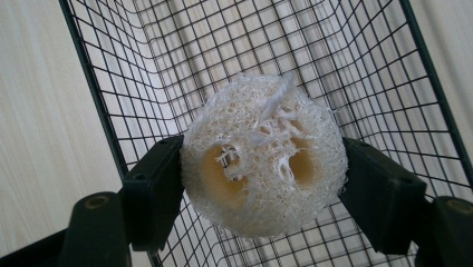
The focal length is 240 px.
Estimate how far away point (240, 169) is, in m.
0.079
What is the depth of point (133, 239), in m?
0.070
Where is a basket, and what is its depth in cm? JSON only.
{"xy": [164, 50], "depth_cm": 19.6}
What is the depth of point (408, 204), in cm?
6.5
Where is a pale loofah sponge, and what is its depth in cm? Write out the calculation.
Location: (263, 157)
Endpoints: (204, 216), (315, 106)
Size in the image = sqrt((315 - 204)^2 + (216 - 106)^2) = 156 px
True size ≈ 5.3 cm
Depth = focal length * true size / size in the image = 240 * 5.3 / 156 = 8.2 cm
